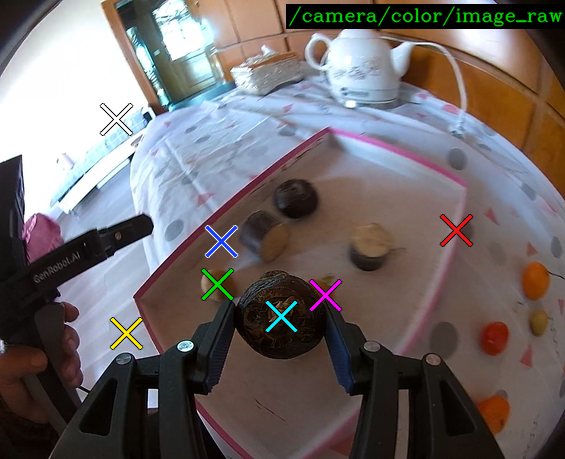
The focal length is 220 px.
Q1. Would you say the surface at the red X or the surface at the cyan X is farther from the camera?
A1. surface at the red X

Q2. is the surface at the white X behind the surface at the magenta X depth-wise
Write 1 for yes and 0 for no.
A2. 1

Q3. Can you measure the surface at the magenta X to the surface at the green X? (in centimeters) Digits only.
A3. 8.3

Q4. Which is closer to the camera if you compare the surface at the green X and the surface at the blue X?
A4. surface at the green X

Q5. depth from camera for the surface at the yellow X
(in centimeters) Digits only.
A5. 77.8

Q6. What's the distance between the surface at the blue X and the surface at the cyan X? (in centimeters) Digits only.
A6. 13.8

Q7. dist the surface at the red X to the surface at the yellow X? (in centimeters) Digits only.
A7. 115.2

